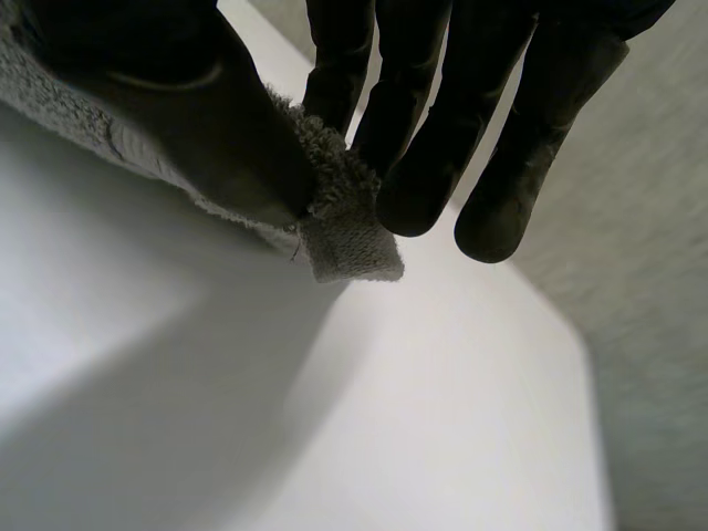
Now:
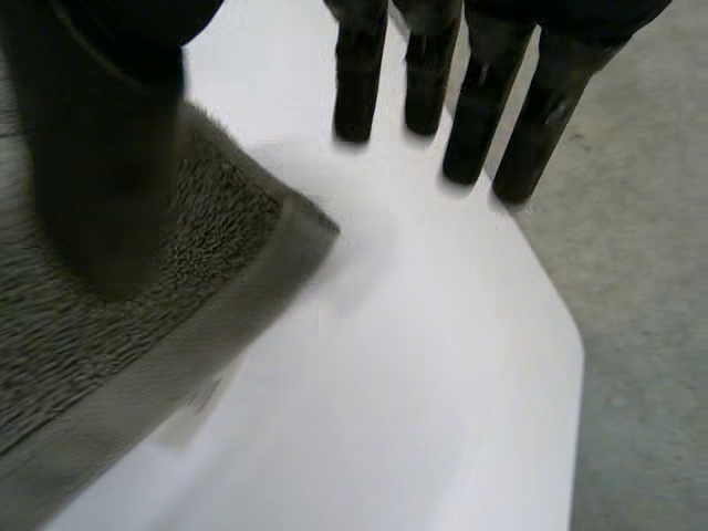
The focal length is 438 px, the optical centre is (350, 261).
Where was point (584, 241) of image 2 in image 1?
[681, 274]
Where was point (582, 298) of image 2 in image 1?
[698, 325]
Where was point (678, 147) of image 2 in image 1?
out of view
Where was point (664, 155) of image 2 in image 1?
out of view
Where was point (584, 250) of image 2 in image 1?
[684, 282]
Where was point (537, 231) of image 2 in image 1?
[634, 276]
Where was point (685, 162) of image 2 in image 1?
out of view
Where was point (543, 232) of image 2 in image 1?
[640, 275]
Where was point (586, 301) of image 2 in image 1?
[704, 327]
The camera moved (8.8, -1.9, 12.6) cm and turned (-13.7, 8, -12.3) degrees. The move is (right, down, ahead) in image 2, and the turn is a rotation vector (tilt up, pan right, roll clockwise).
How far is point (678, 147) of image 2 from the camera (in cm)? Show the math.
Match in image 1: out of view, so can't triangulate
Estimated depth ~ 44.7 cm
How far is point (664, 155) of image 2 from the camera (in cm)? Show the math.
Match in image 1: out of view, so can't triangulate
Estimated depth ~ 45.6 cm
